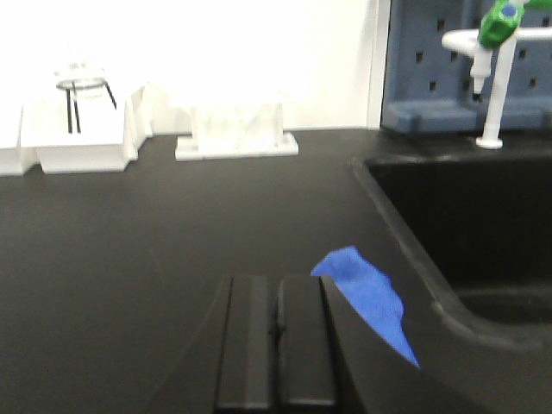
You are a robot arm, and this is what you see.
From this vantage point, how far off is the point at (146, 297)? Approx. 409 millimeters
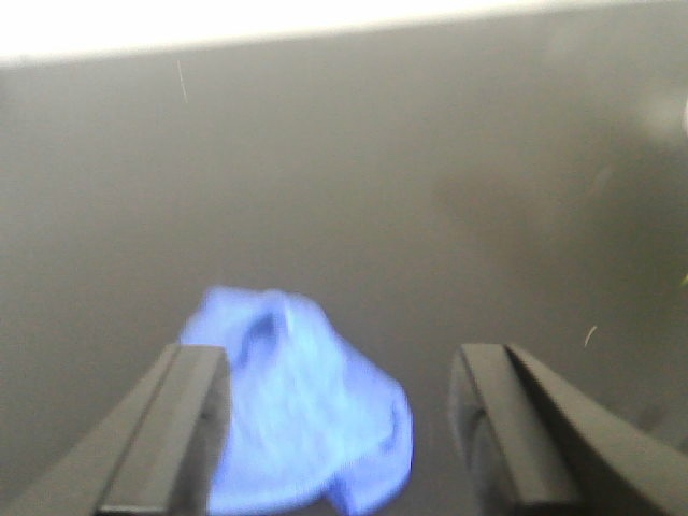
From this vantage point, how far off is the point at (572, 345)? Approx. 398 millimeters
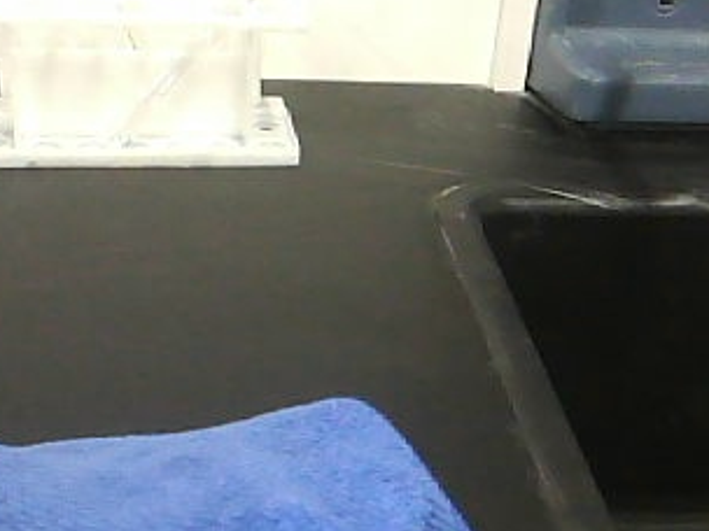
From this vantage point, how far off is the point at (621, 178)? Approx. 784 millimeters
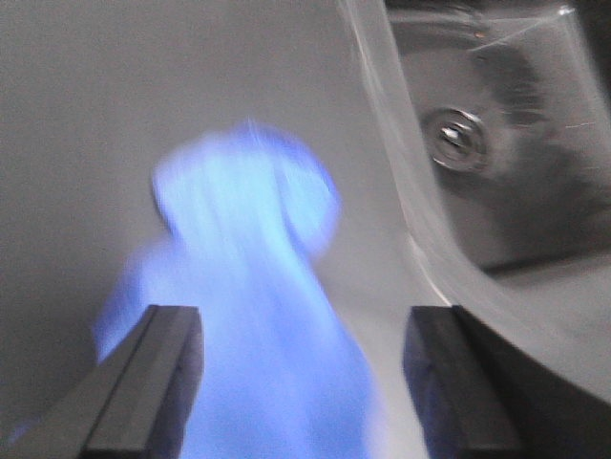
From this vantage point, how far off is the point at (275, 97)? Approx. 237 millimeters
